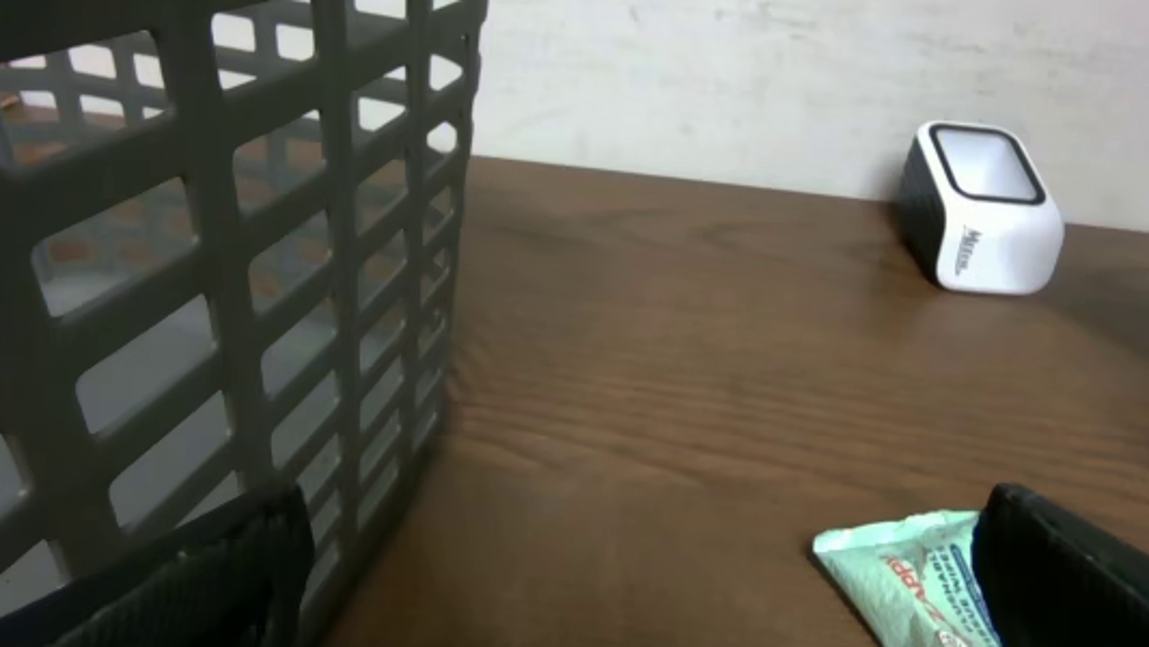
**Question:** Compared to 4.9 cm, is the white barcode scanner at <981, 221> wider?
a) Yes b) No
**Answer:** a

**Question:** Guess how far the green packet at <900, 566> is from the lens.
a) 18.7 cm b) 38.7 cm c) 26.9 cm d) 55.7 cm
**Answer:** c

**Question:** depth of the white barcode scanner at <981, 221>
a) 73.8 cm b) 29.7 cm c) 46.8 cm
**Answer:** c

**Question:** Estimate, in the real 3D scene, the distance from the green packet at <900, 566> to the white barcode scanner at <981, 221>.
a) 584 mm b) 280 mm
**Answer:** b

